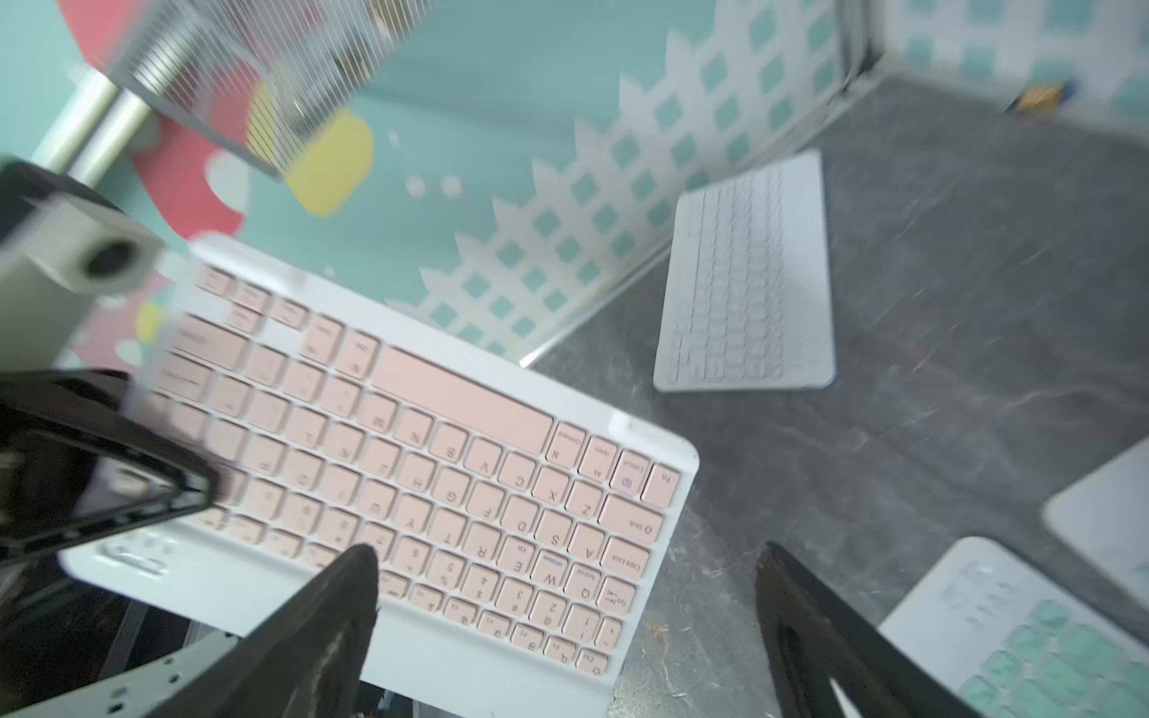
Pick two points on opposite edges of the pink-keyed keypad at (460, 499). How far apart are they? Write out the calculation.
True span ≈ 26.1 cm
Edges: (155, 378), (652, 575)
Apparent span = √((652 - 155)² + (575 - 378)²) = 535 px
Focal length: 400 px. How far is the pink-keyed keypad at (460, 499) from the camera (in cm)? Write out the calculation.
Distance from the camera = focal length × true span / apparent span = 400 × 26.1 / 535 = 19.5 cm
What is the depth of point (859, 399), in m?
0.319
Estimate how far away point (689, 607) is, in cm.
32.3
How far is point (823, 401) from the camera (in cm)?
33.1
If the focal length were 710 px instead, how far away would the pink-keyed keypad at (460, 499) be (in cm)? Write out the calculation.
Distance from the camera = focal length × true span / apparent span = 710 × 26.1 / 535 = 34.6 cm
